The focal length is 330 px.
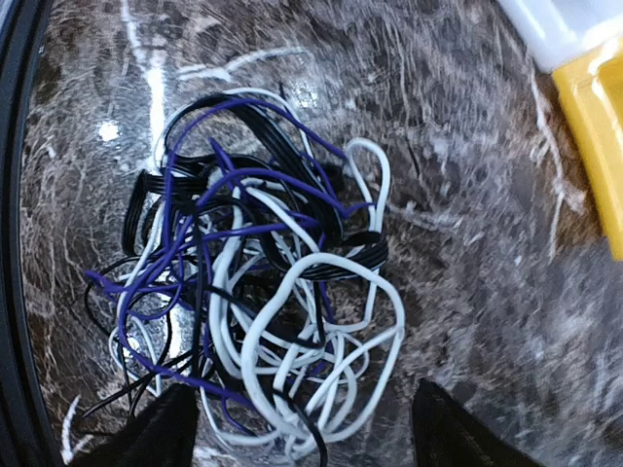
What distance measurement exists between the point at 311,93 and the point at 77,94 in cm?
14.0

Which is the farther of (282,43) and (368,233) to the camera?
(282,43)

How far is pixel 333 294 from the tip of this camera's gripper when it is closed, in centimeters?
6.6

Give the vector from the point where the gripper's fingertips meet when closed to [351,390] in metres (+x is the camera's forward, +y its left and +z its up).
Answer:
(0.040, -0.021, -0.016)

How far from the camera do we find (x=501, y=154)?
0.164m

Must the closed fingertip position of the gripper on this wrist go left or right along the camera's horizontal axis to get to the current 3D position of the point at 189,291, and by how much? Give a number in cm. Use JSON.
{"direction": "left", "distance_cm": 5.1}

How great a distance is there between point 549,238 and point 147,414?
0.697ft

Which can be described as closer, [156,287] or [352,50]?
[156,287]

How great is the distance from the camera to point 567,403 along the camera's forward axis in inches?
6.02

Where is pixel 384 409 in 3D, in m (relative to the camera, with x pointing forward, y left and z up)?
(0.150, -0.042, -0.088)

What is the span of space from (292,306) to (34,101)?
20.7 cm

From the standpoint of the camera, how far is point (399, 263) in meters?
0.156

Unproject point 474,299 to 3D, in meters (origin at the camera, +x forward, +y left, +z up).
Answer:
(0.156, -0.090, -0.034)

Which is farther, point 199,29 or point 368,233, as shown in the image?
point 199,29

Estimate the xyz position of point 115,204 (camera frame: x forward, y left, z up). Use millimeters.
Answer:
(153, 96, 15)

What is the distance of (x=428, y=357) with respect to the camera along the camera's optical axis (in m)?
0.153

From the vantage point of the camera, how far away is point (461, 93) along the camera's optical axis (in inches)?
6.55

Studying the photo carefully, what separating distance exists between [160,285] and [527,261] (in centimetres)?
19.3

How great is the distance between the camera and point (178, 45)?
16.2 cm

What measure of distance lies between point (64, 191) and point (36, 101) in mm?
73

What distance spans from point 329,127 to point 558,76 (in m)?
0.142

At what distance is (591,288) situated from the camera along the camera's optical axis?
160 mm

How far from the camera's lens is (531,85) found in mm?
170

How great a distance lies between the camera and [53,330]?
0.475 ft

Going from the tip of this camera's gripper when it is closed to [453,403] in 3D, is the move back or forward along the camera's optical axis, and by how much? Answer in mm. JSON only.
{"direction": "back", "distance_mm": 17}
